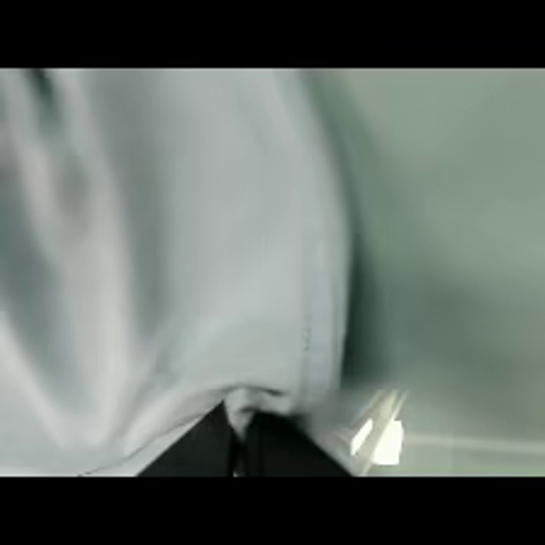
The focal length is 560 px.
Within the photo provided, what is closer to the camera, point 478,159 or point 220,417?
point 478,159

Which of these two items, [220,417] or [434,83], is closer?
[434,83]

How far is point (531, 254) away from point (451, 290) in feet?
0.066

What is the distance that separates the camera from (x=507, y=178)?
10.9 centimetres

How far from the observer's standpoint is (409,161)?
121mm

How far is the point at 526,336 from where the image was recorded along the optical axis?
123 mm

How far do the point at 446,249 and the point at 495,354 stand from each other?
2.8cm

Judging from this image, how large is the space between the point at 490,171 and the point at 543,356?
0.043 metres

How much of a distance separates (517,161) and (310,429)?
0.098 meters

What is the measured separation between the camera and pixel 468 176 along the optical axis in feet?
0.373

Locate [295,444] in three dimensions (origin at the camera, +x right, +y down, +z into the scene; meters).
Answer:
(0.016, 0.038, 0.151)

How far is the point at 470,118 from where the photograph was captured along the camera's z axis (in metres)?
0.108

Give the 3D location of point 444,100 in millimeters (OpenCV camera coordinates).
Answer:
(40, -40, 109)

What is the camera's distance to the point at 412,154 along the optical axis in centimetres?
12.0

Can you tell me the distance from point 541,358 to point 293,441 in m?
0.064

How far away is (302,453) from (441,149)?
0.264 feet

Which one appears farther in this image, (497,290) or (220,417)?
(220,417)

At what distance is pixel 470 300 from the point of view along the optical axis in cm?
12.8

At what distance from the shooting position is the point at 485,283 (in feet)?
0.404

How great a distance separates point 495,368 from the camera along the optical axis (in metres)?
0.132

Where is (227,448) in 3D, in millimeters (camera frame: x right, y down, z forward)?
(-2, 39, 150)
